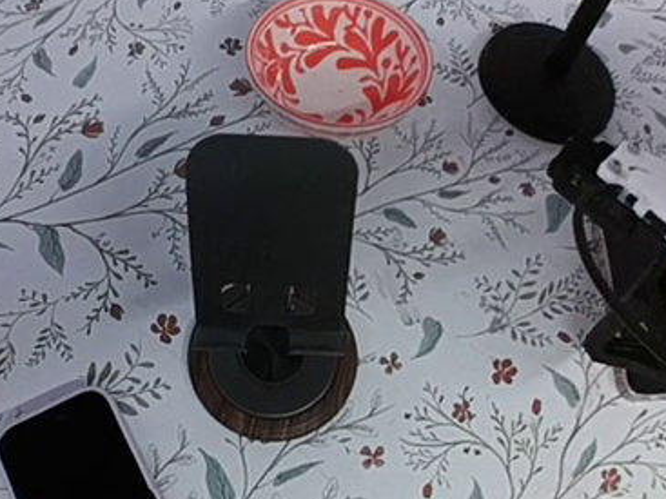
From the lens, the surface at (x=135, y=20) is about 43.4 cm away.
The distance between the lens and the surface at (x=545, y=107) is 42.5 cm.
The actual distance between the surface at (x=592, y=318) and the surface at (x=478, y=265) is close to 8.4 cm.
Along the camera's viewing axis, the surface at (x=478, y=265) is 37.9 cm out.
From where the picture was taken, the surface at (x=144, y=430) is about 31.7 cm away.
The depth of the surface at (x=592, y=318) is 37.3 cm.
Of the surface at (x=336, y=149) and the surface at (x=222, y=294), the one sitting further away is the surface at (x=222, y=294).
